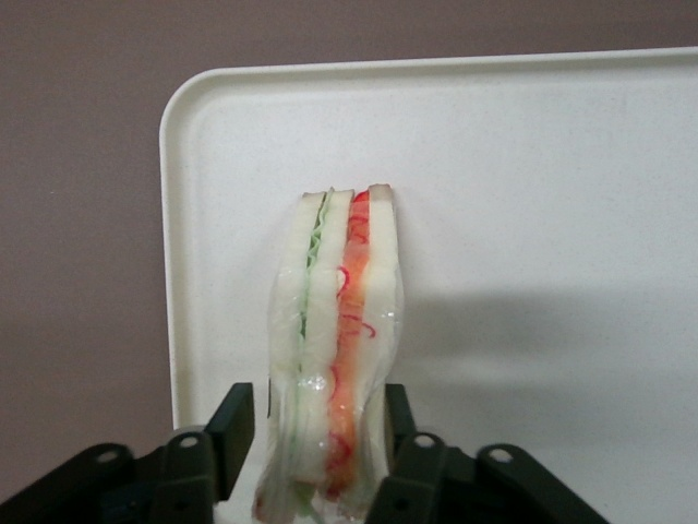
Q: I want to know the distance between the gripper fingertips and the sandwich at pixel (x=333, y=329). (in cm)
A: 3.2 cm
